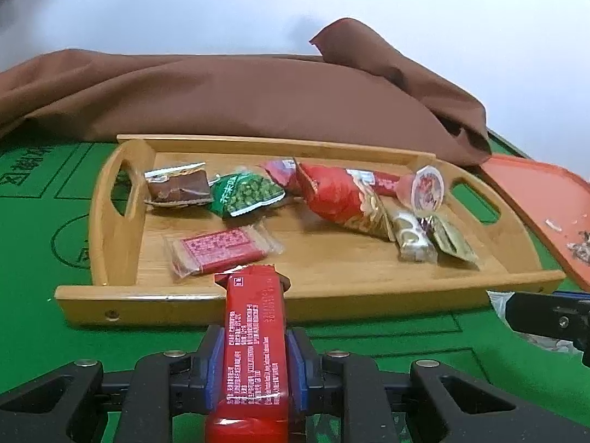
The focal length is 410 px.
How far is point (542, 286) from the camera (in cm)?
27.2
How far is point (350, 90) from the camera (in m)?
0.549
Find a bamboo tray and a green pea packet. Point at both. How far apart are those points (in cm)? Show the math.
Bamboo tray: at (326, 270), depth ≈ 28.0 cm
Green pea packet: at (238, 194), depth ≈ 30.4 cm
Difference across the image ≈ 8.3 cm
Depth difference = 30.4 - 28.0 = 2.4 cm
Total distance = √(difference across the image² + depth difference²) = √(8.3² + 2.4²) = 8.6 cm
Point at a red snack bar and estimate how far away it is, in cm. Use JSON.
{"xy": [250, 414], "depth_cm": 10.6}
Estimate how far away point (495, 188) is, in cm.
48.3
